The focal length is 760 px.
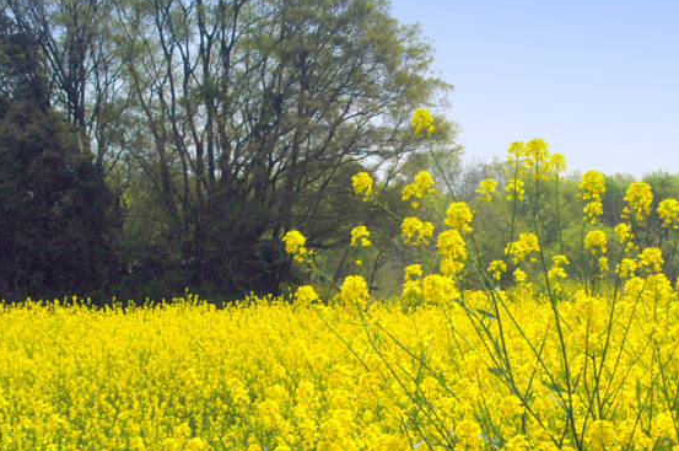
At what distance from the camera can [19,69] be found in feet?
81.5

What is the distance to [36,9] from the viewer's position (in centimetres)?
2489

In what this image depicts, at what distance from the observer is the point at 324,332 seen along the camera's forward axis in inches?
355

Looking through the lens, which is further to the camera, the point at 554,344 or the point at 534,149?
the point at 554,344

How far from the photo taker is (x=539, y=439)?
8.12 ft

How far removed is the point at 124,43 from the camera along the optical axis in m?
24.8

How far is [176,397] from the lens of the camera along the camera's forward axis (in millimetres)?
7553

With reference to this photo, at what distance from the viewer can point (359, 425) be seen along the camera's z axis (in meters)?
3.93

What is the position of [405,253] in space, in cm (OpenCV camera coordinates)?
(270, 115, 3055)

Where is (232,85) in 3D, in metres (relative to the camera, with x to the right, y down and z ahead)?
(-3.17, -4.22, 23.93)

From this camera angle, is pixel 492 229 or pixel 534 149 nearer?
pixel 534 149

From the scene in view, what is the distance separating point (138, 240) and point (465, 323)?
66.4ft

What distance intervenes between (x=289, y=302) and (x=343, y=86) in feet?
31.5

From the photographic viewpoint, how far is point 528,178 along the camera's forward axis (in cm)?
268

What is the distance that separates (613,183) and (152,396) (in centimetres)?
4263

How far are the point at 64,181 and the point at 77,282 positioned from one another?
3.06m

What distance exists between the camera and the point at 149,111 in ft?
80.2

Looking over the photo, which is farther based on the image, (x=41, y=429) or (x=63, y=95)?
(x=63, y=95)

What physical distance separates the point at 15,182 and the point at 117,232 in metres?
3.07

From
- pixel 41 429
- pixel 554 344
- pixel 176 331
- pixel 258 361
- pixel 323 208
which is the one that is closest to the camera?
pixel 554 344

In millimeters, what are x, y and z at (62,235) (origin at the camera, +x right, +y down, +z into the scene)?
(-8160, 334, 23793)

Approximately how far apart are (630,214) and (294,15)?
21517 millimetres

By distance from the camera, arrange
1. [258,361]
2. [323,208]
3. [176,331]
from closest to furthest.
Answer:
[258,361]
[176,331]
[323,208]
